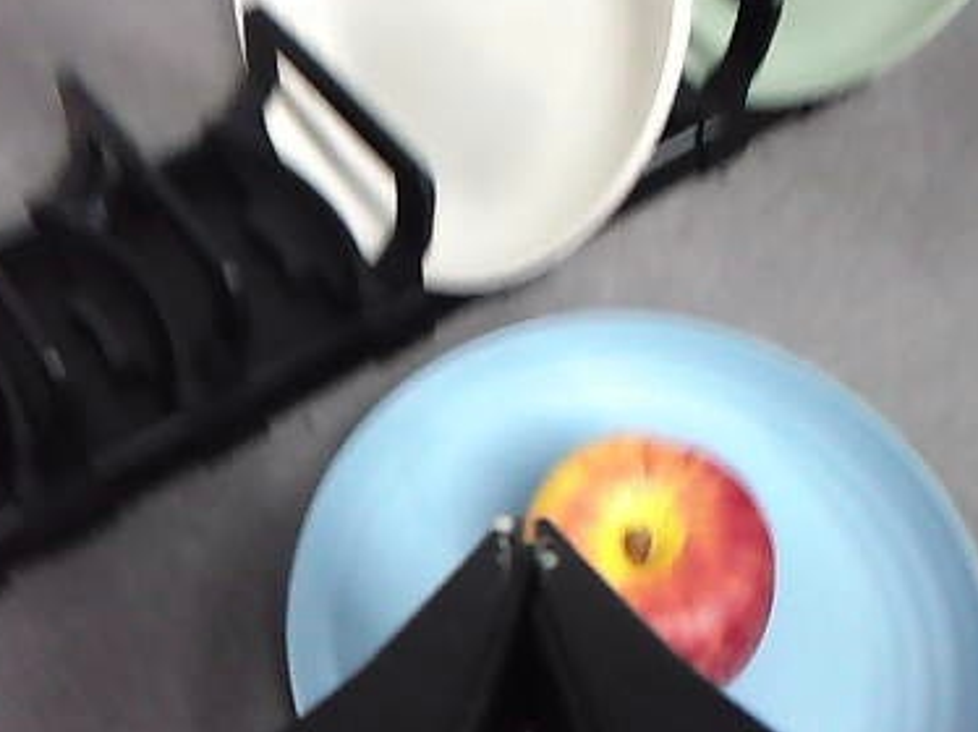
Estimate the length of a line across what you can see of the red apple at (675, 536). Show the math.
True span ≈ 6.4 cm
Opposite edges: (578, 450), (768, 618)
Span in the image = √((768 - 578)² + (618 - 450)²) = 254 px
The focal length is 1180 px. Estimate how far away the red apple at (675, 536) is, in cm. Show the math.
Distance = focal length × true span / span in the image = 1180 × 6.4 / 254 = 29.7 cm
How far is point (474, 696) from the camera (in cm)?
9.3
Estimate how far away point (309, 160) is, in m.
0.438
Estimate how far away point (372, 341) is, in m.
0.402
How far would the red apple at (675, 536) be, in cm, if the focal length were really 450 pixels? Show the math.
Distance = focal length × true span / span in the image = 450 × 6.4 / 254 = 11.3 cm
